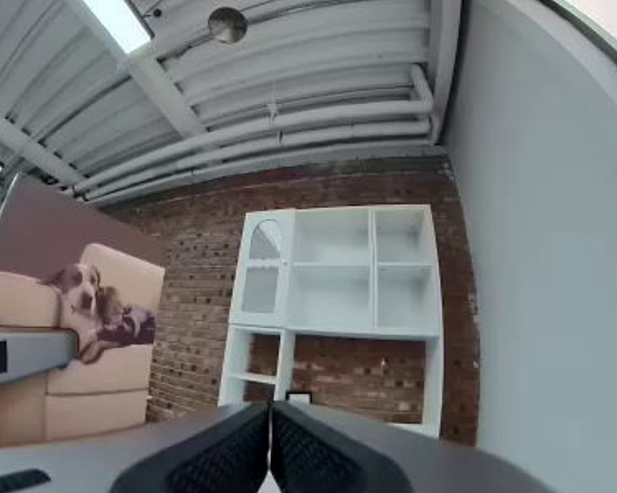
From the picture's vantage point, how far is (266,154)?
1876 millimetres

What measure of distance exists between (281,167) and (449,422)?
204.9cm

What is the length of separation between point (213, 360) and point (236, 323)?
49.8 cm

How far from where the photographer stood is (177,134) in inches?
82.61

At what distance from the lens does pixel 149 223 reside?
2112 millimetres

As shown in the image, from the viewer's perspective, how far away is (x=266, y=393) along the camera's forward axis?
3.981 ft

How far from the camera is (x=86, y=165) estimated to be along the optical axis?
7.690 feet

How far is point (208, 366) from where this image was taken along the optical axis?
1.404 metres

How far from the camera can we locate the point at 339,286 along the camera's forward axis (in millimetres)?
1408

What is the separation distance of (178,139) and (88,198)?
4.552 ft

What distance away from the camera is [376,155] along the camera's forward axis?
6.077ft

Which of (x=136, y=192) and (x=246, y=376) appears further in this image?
(x=136, y=192)

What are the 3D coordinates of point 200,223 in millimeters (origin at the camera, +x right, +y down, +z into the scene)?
(-884, -208, 1937)

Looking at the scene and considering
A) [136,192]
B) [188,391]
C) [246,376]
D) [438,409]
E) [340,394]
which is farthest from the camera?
[136,192]

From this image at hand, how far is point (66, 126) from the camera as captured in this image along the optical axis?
176.2cm

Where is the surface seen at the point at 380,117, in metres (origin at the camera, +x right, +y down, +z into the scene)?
(0.564, -0.991, 1.852)

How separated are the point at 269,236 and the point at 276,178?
777mm

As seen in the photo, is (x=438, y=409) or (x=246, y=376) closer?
(x=438, y=409)

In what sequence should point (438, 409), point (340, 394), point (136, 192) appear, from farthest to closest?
1. point (136, 192)
2. point (340, 394)
3. point (438, 409)

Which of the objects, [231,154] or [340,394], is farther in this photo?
[231,154]

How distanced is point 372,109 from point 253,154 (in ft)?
3.085

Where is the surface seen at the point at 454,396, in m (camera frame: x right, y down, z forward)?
(0.794, 0.749, 1.092)

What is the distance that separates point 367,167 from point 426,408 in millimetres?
1570
